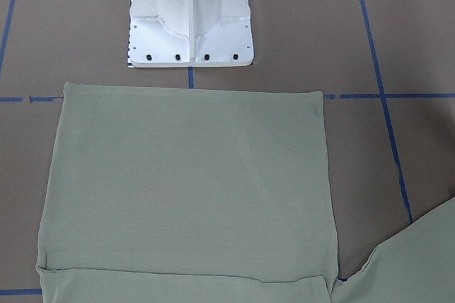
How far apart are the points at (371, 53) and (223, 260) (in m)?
0.58
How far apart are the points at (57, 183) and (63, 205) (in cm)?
4.8
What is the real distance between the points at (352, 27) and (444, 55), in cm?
21.0
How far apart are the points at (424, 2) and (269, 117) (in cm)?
50.6
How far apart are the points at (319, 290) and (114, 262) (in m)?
0.35
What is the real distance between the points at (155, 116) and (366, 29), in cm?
52.5
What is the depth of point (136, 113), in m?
0.97
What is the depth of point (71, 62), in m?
1.02
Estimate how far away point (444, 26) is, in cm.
112.0
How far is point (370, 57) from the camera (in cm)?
106.6
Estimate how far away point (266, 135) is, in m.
0.96
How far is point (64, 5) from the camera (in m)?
1.08
